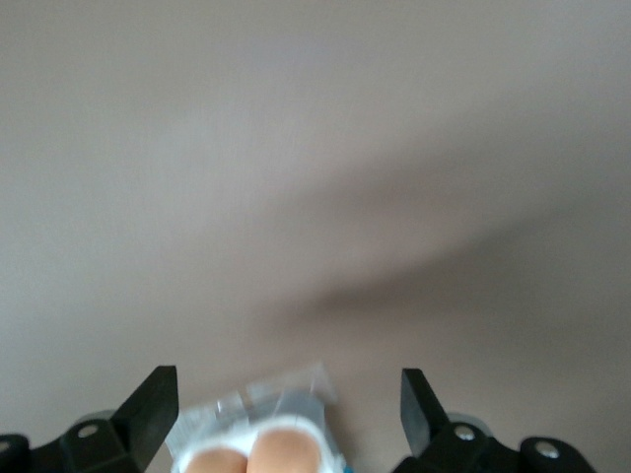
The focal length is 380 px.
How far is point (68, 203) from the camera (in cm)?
24.6
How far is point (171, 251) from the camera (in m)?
0.25
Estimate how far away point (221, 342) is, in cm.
25.6
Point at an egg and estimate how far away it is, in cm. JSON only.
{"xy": [283, 450], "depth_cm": 22.0}
